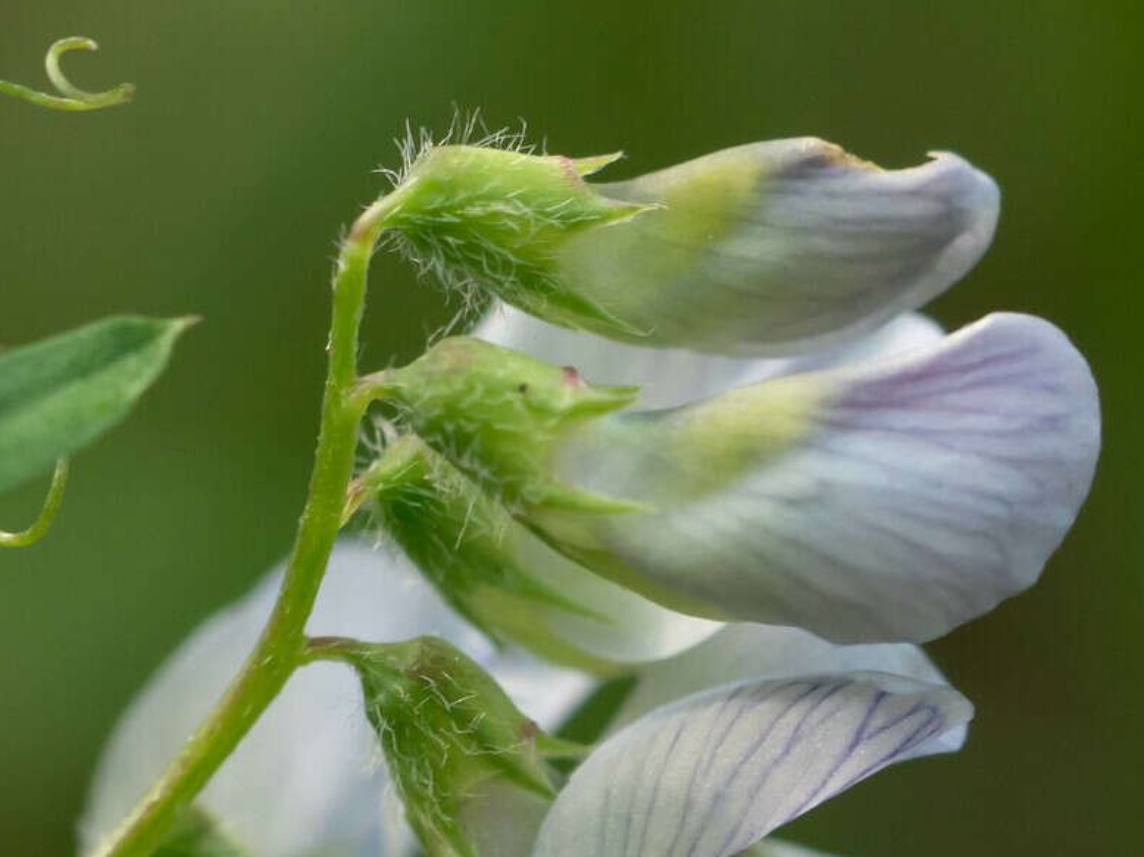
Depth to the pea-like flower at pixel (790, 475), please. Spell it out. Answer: Nine centimetres
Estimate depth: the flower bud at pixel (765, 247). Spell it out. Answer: Ten centimetres
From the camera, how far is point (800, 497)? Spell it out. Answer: Nine centimetres
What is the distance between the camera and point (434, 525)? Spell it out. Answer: Ten centimetres
